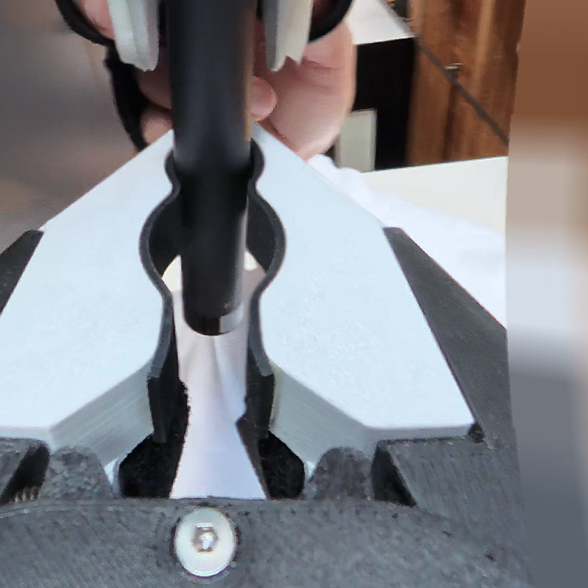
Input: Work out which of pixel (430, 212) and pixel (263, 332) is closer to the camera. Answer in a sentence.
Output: Between pixel (430, 212) and pixel (263, 332), the one more in the foreground is pixel (263, 332).
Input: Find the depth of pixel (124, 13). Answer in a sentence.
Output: Looking through the camera, pixel (124, 13) is about 108 millimeters away.
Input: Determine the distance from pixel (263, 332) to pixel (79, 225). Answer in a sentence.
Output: The 3D distance between pixel (263, 332) and pixel (79, 225) comes to 40 millimeters.
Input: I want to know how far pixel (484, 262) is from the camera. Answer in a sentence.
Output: Measured from the camera, pixel (484, 262) is 374 millimeters away.
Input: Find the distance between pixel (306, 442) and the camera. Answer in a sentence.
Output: Pixel (306, 442) lies at roughly 78 millimeters from the camera.
